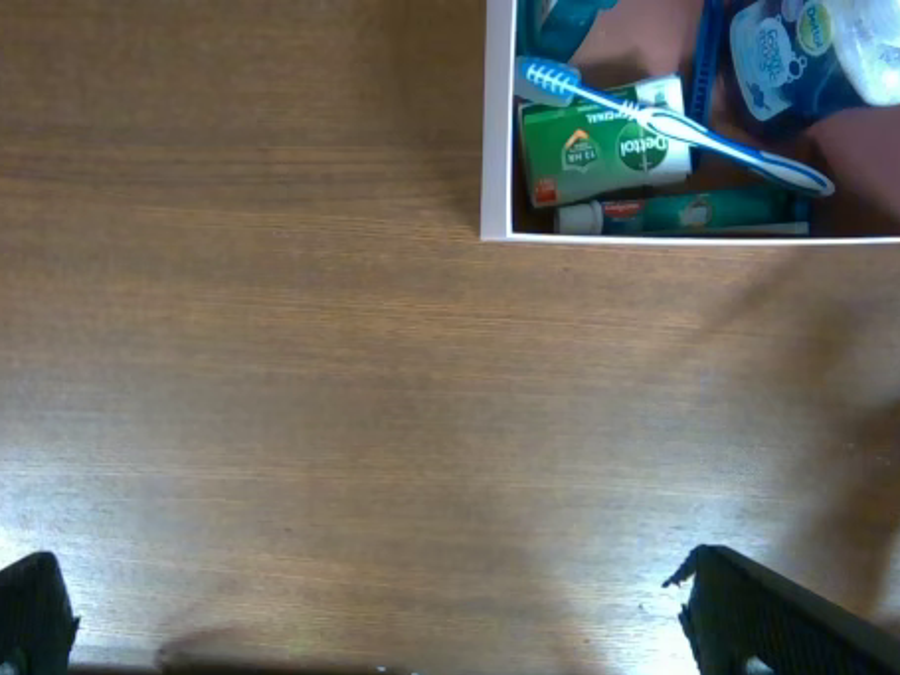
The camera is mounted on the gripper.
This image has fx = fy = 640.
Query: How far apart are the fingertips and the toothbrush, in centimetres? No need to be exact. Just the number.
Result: 30
